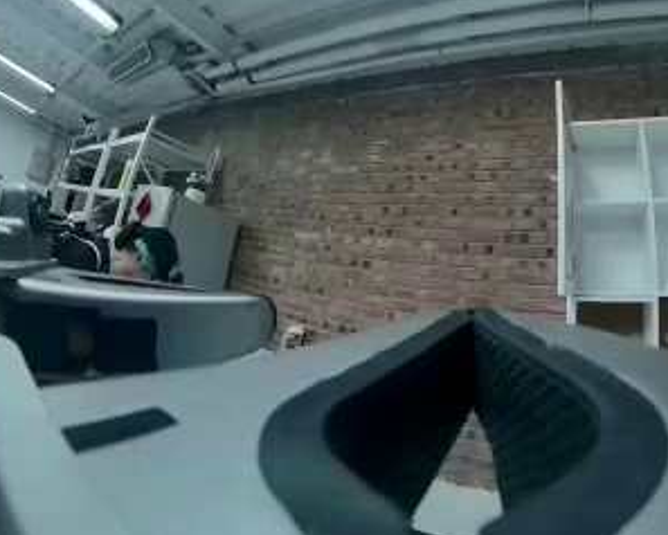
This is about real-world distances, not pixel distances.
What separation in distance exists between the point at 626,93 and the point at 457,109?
876mm

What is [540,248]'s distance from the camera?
124.6 centimetres

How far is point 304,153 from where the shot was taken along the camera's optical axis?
2.189 m

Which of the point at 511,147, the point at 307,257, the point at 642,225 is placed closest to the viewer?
the point at 642,225

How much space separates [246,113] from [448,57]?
1.775m

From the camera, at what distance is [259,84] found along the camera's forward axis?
7.770 feet

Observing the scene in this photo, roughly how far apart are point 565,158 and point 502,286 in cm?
70.7

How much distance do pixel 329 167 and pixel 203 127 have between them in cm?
175.0

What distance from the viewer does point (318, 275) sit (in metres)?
1.972

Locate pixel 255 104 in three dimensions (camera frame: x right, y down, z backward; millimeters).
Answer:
(-710, -1255, -2680)

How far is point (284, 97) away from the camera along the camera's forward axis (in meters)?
2.455

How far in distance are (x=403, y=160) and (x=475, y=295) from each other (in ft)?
2.600

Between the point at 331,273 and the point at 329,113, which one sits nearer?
the point at 331,273

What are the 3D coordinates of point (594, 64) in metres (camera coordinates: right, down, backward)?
(1.201, -0.926, -1.074)

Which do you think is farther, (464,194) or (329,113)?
(329,113)

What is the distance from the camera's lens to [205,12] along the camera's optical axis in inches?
88.91

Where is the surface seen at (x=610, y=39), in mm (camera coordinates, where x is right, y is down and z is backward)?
(1279, -1051, -990)

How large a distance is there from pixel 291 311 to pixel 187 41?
2456 millimetres

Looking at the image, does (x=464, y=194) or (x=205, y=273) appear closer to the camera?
(x=464, y=194)

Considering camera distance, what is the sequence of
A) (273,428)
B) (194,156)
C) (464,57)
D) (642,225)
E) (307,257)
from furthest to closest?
(194,156)
(307,257)
(464,57)
(642,225)
(273,428)

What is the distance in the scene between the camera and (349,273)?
184.2 cm

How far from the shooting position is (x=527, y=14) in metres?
1.045

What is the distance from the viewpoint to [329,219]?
1.976m
